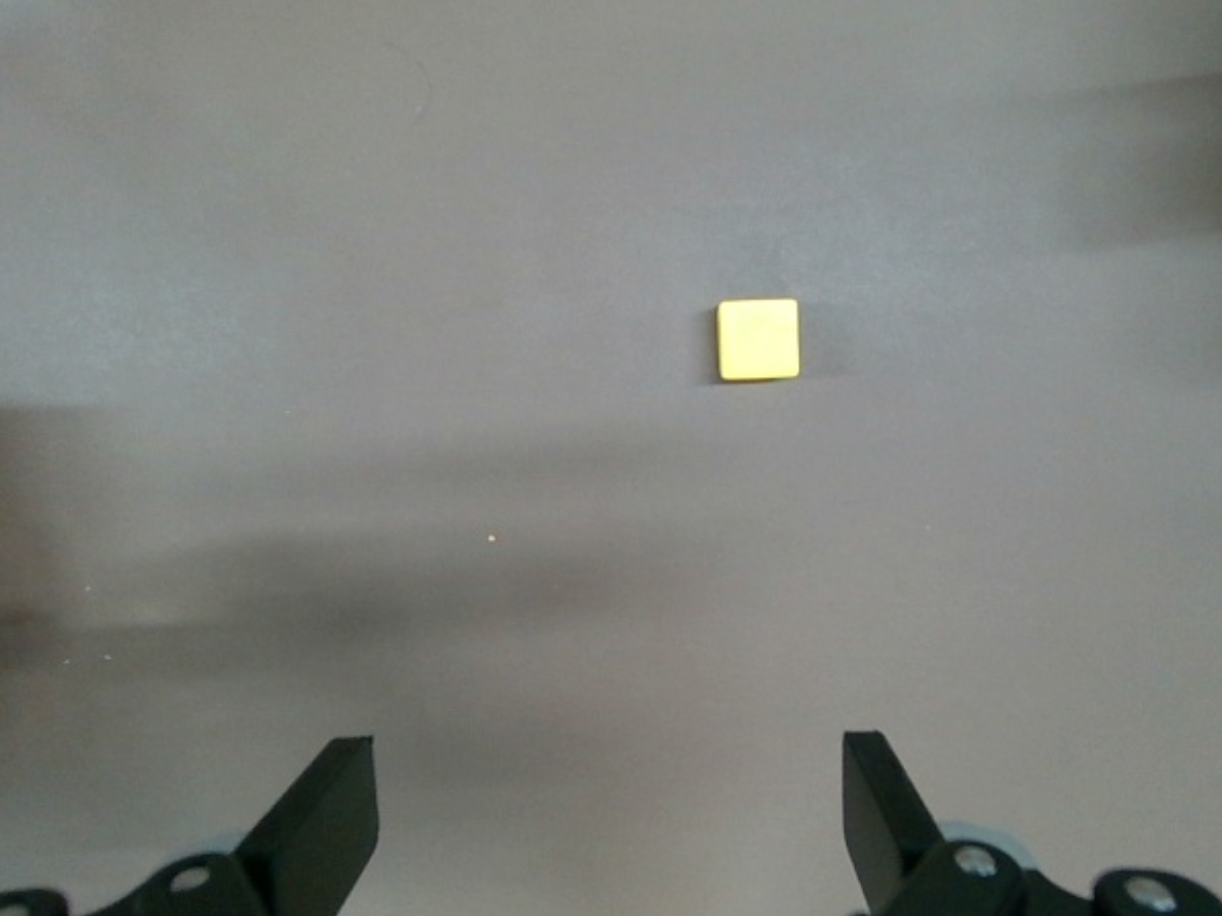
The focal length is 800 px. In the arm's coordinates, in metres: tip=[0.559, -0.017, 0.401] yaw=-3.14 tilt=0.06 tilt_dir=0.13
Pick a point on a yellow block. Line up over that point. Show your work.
Yellow block: pixel (756, 339)
Spot straight below the gripper: (677, 472)
Gap right in the image: about 0.053 m
Gap up in the image: about 0.092 m
Image right, in the arm's axes = (cos(yaw), sin(yaw)) = (cos(-3.14), sin(-3.14)) = (-1.000, -0.002)
Image up, in the arm's axes = (-sin(yaw), cos(yaw)) = (0.002, -1.000)
Move = gap right * image right + gap up * image up = 0.053 * (-1.000, -0.002) + 0.092 * (0.002, -1.000) = (-0.053, -0.092) m
Goal = tip + move = (0.559, -0.017) + (-0.053, -0.092) = (0.506, -0.109) m
Length of the move = sqrt((-0.053)^2 + (-0.092)^2) = 0.106 m
Lined up before moving (within 0.02 m)? 0.106 >= 0.02, so no
